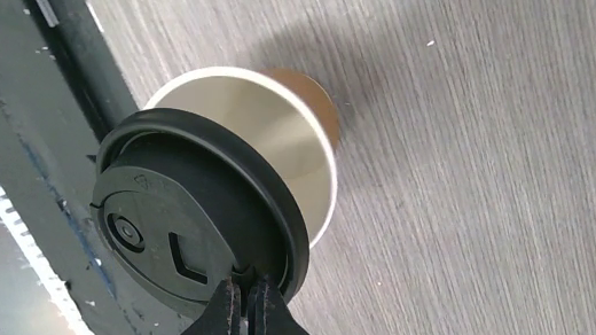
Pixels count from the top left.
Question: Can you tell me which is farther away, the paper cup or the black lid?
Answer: the paper cup

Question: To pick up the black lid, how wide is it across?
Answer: approximately 6.6 centimeters

